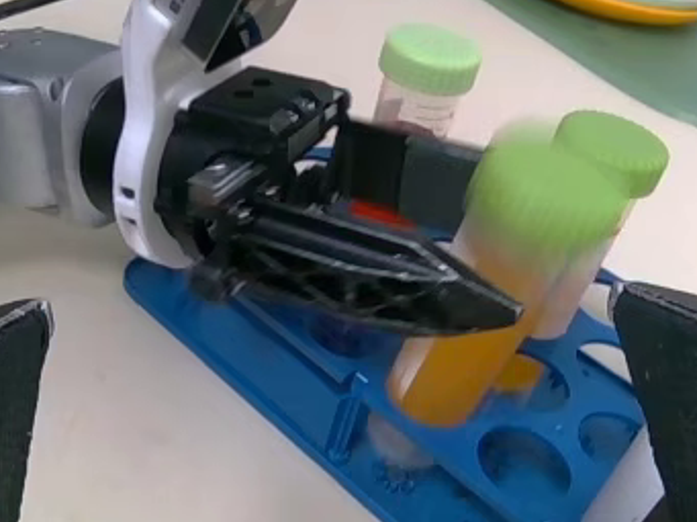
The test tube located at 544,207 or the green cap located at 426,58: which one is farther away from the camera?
the green cap
